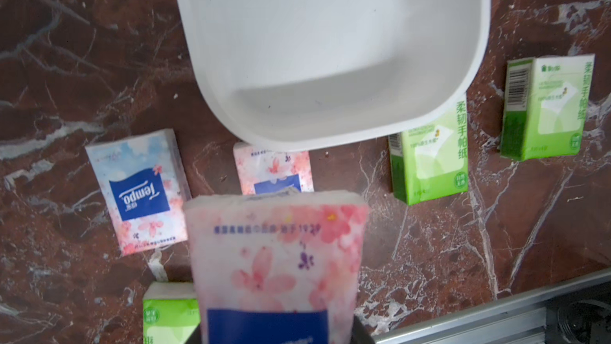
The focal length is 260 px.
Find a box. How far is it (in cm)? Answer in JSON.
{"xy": [547, 91], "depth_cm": 20.0}
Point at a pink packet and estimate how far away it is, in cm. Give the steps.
Position in the image: (274, 246)
Endpoints: (198, 301), (355, 302)
Size in pixels = √((355 - 198)² + (302 - 301)²) = 157 px
Physical size ≈ 4.2 cm
Distance from the camera = focal length × physical size / size in pixels = 260 × 4.2 / 157 = 7.0 cm
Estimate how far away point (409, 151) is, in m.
0.196
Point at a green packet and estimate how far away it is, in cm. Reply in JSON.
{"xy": [429, 150], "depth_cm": 19.7}
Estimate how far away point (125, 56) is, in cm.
18.5
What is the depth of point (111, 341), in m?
0.227
